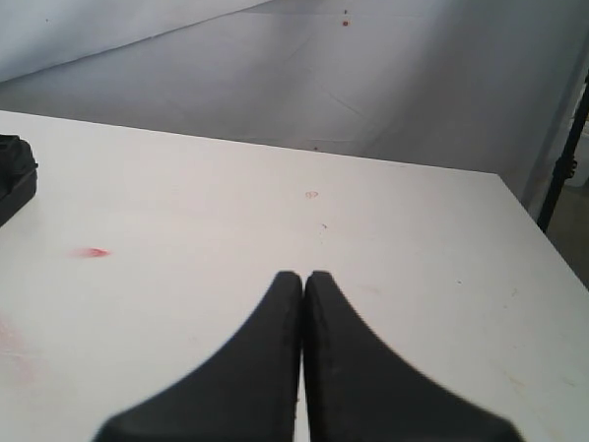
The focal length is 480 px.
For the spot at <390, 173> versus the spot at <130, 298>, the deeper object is the spot at <390, 173>.
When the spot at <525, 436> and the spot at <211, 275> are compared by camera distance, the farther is the spot at <211, 275>.
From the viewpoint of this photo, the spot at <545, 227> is 101 centimeters away.
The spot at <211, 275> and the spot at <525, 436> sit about 27 centimeters from each other.
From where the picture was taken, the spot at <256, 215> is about 54 centimeters away.
